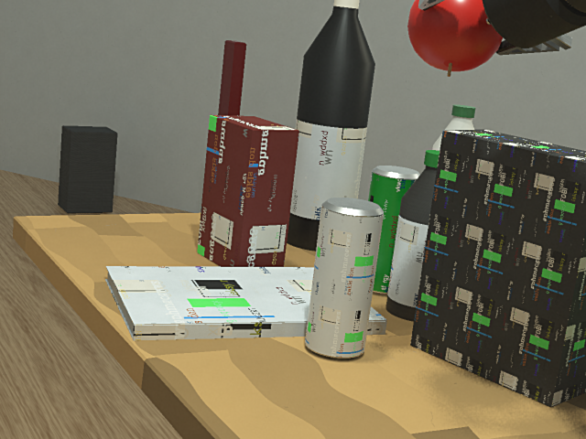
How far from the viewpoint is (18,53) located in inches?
184.66

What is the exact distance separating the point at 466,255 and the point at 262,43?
344.8cm

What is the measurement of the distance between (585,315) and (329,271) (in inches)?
8.30

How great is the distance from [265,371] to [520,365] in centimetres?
21.1

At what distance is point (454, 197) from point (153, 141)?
12.365 feet

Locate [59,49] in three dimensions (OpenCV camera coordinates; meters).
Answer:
(-1.186, -0.861, 4.581)

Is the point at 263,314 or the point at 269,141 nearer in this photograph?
the point at 263,314

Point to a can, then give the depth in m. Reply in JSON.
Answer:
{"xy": [343, 278], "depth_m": 0.756}

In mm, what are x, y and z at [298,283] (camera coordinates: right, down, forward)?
(5, 66, 929)

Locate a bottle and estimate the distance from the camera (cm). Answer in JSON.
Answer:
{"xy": [330, 121], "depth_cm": 107.6}

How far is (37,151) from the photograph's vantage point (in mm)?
4749

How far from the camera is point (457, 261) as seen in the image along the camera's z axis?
0.79 metres

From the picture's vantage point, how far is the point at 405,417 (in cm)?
68.3

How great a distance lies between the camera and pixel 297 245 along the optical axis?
1.12m

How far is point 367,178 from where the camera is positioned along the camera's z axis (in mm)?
4011

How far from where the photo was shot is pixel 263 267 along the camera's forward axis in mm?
972

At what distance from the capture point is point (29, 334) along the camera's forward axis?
2.70 metres

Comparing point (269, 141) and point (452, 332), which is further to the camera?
point (269, 141)

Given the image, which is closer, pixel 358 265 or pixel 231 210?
pixel 358 265
